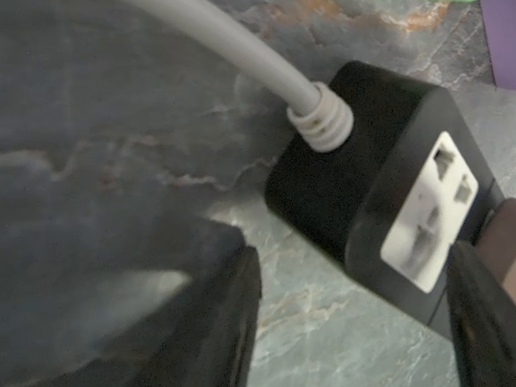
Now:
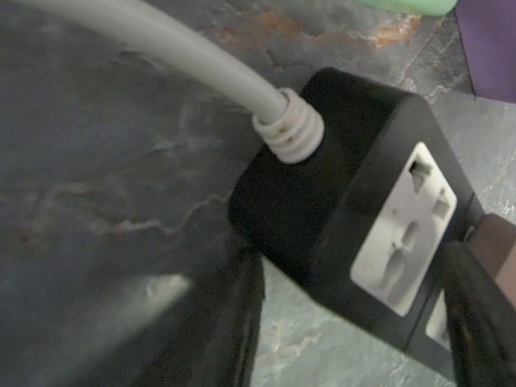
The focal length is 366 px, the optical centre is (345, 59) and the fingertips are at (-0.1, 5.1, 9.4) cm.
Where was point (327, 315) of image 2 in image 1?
[353, 285]
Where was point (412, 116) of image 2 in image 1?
[436, 107]
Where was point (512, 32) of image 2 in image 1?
out of view
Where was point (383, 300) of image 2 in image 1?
[409, 277]
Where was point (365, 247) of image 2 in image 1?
[393, 229]
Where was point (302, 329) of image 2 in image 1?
[331, 295]
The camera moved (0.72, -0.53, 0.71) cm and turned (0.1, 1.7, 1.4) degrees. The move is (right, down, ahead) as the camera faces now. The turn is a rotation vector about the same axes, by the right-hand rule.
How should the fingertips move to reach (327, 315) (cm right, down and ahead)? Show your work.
In image 1: (353, 285)
Lens distortion: small
Corrected for the turn = (353, 285) rotated by (-0.1, -1.7, -1.4) degrees = (348, 286)
Parallax in y = 286 − 315 = -29 px
Pixels from centre = 286 − 59 = 227 px
Depth = (focal length × move down − pixels from centre × move ahead) / parallax = (366 × (-0.53) − 227 × 0.71) / (-29) = (-193.98 − 161.17) / (-29) = -355.15 / (-29) = 12.2 cm
Right of the camera ≈ -0.6 cm
Down from the camera ≈ 8.0 cm
From the fingertips = (right, down, depth) − fingertips = (-0.6, 8.0, 12.2) − (-0.1, 5.1, 9.4) = (-0.5, 2.9, 2.8) cm
Between the fingers? no
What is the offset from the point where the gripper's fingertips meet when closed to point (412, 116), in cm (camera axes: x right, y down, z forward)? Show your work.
In image 1: (436, 107)
Lens distortion: small, but non-square pixels can throw off triangulation
Depth ≈ 8.9 cm
Right of the camera = (x − centre x) × depth / focal length = (412 − 345) × 8.9 / 366 = 1.6 cm
Down from the camera = (y − centre y) × depth / focal length = (116 − 59) × 8.9 / 366 = 1.4 cm
From the fingertips = (right, down, depth) − fingertips = (1.6, 1.4, 8.9) − (-0.1, 5.1, 9.4) = (1.7, -3.7, -0.5) cm
Between the fingers? no
